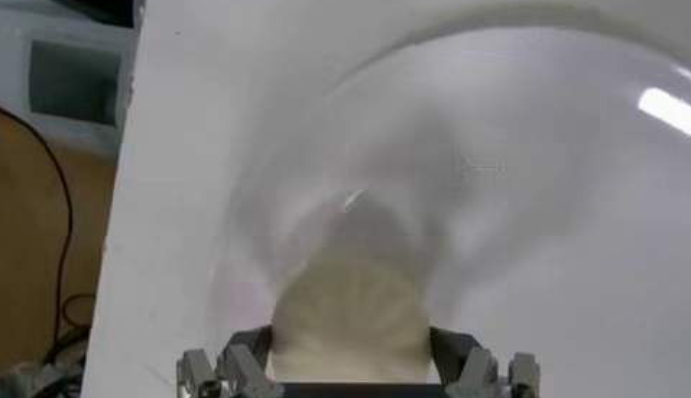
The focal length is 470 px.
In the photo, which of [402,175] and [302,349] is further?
[402,175]

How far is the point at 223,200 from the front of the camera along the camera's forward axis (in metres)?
0.27

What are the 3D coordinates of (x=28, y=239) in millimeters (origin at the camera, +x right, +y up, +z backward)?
(-724, -92, -1042)

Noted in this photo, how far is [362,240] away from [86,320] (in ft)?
3.15

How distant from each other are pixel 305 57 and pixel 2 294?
1.14 metres

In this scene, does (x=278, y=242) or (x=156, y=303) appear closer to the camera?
(x=278, y=242)

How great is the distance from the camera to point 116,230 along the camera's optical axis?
275 mm

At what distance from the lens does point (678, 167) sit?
24.0cm

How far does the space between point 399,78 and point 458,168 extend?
5.6 centimetres

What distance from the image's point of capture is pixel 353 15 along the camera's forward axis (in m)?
0.27

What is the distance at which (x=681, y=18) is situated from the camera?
0.831 ft

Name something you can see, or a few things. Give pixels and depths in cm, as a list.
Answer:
- bun (352, 313): 22.8 cm

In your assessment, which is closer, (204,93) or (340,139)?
(340,139)

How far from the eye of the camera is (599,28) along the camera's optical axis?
0.26 m

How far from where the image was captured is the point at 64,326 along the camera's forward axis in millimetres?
994

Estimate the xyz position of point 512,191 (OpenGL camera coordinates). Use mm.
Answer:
(87, 4, -252)

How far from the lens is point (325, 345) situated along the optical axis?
0.23 meters

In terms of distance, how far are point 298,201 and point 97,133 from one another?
723mm
